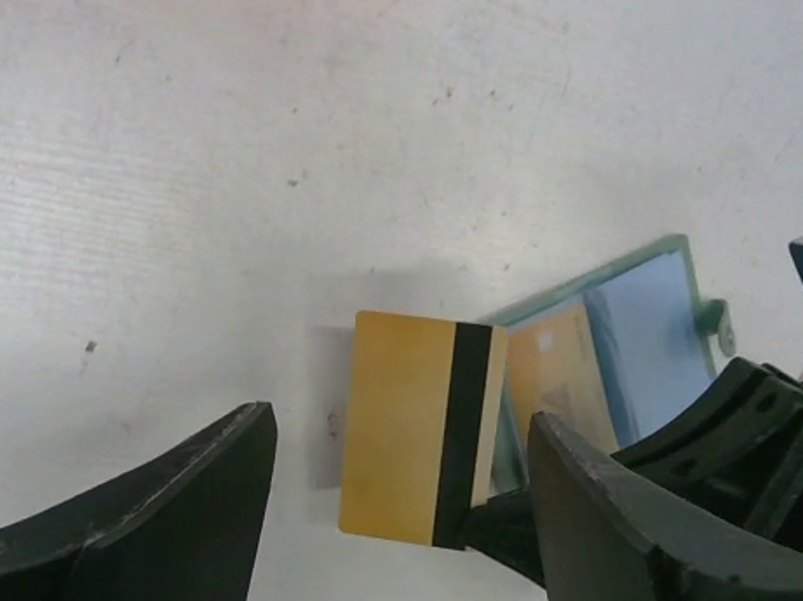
The gap between the jaw tips and the gold credit card at x=427, y=377 is about 9 cm.
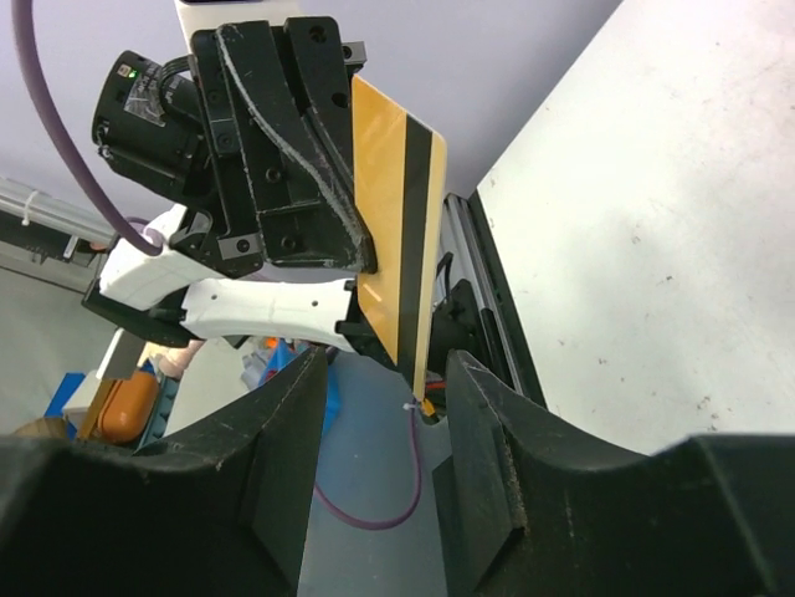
The gap between the jaw tips and the gold credit card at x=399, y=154 is about 6 cm.
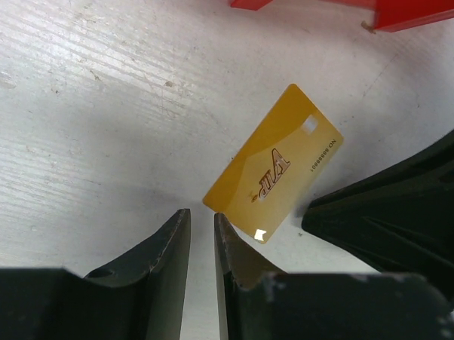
The gap between the jaw tips and the gold credit card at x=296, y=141 is about 8 cm.
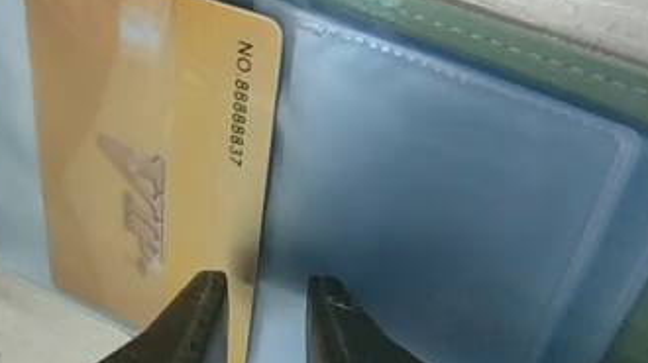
The gap between the jaw tips and the pocketed credit card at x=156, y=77 is about 5 cm.
